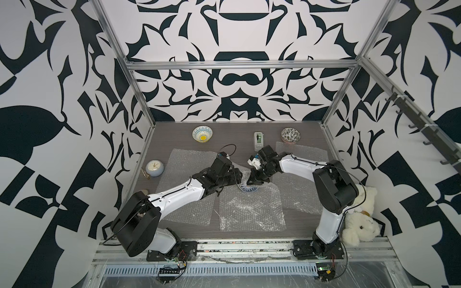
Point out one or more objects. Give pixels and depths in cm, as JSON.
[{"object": "yellow centre patterned bowl", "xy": [201, 134], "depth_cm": 114.3}]
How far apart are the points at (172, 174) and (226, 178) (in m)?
0.383
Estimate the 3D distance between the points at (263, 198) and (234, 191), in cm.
14.2
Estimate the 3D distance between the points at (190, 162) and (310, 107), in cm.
84.0
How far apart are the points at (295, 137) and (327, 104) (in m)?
0.313
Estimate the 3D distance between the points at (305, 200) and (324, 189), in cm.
42.4
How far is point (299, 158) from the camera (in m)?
0.644
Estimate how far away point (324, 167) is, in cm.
54.5
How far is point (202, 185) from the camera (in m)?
0.596
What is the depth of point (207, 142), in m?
1.101
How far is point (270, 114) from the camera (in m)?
1.233
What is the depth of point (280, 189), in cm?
92.0
